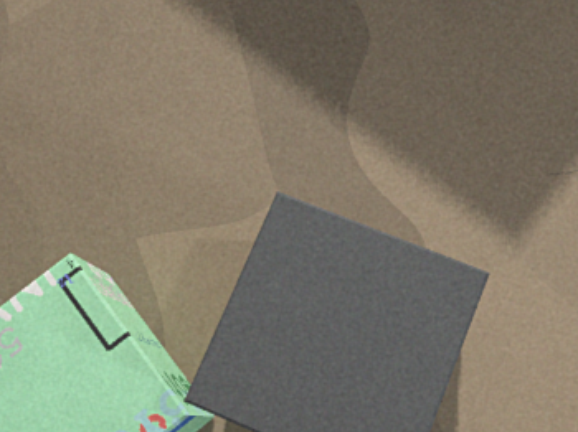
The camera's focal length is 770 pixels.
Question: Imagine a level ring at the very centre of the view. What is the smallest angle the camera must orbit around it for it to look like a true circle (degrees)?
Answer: 17 degrees.

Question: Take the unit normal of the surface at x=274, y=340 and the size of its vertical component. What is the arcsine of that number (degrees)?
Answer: 90 degrees.

